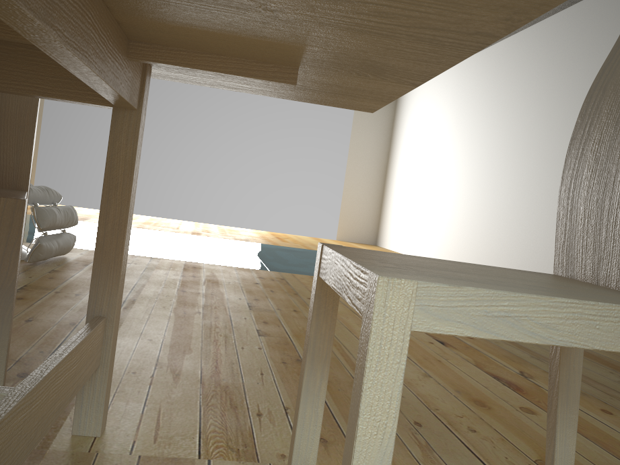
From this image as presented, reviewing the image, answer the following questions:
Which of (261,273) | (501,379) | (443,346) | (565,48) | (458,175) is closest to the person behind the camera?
(501,379)

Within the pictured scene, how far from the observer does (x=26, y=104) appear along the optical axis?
1357 mm

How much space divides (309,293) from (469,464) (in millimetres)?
2159

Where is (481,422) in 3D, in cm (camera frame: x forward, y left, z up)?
(155, -44, -49)

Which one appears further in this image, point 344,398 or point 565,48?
point 565,48

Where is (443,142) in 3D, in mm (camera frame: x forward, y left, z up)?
(7356, -1641, 1103)

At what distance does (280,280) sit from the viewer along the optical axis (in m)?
3.77

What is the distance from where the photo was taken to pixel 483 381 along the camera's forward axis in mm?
1968

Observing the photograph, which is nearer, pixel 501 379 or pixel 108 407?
pixel 108 407

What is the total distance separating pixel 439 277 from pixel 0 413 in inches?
19.3

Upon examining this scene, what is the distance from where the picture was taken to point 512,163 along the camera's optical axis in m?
5.64

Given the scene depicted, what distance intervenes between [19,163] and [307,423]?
2.99ft

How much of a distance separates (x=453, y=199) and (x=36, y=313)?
5509mm

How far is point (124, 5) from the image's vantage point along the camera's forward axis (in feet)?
2.52

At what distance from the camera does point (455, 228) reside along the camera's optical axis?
6.70 m

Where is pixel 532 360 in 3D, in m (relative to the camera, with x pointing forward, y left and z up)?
(2.42, -0.90, -0.51)

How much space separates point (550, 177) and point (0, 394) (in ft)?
16.3

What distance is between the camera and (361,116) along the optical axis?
30.7 ft

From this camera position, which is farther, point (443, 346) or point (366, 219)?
point (366, 219)

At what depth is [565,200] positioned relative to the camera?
3.18 feet

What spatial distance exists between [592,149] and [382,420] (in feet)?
1.92

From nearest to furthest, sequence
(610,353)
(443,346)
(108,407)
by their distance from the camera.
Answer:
1. (108,407)
2. (443,346)
3. (610,353)

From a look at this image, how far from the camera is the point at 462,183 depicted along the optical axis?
6.68 m
